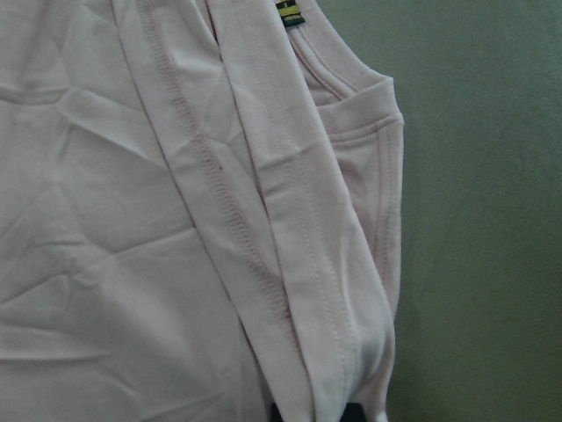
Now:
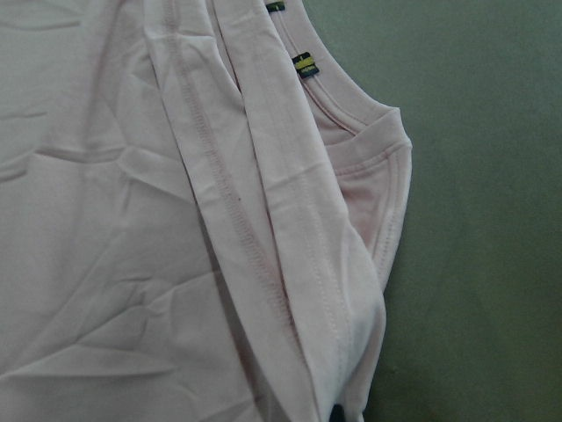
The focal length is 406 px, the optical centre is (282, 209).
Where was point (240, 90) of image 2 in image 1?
[215, 35]
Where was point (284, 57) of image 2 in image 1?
[269, 4]
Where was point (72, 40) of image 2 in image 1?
out of view
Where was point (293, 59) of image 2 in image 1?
[277, 5]
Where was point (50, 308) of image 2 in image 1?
out of view
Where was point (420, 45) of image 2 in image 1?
[419, 6]
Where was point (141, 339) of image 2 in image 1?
[64, 317]
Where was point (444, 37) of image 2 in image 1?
[446, 0]
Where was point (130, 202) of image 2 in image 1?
[67, 152]
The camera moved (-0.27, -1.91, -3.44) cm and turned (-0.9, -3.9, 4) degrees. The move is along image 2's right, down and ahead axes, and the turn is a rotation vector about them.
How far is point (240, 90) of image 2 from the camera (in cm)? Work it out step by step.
In image 1: (215, 35)
Lens distortion: small
With the camera's turn undone = (215, 35) rotated by (0.9, 3.9, -4) degrees = (231, 33)
Disparity in y = 33 - 90 = -57 px
Pixels from centre = 33 - 209 = -176 px
Depth = (focal length × move down - pixels from centre × move ahead) / disparity = (406 × (-1.91) - (-176) × (-3.44)) / (-57) = (-775.46 - 605.44) / (-57) = -1380.9 / (-57) = 24.2 cm
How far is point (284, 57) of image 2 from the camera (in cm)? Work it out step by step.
In image 1: (269, 4)
Lens distortion: small
With the camera's turn undone = (269, 4) rotated by (0.9, 3.9, -4) degrees = (282, -3)
Disparity in y = -3 - 57 = -60 px
Pixels from centre = -3 - 209 = -212 px
Depth = (focal length × move down - pixels from centre × move ahead) / disparity = (406 × (-1.91) - (-212) × (-3.44)) / (-60) = (-775.46 - 729.28) / (-60) = -1504.74 / (-60) = 25.1 cm
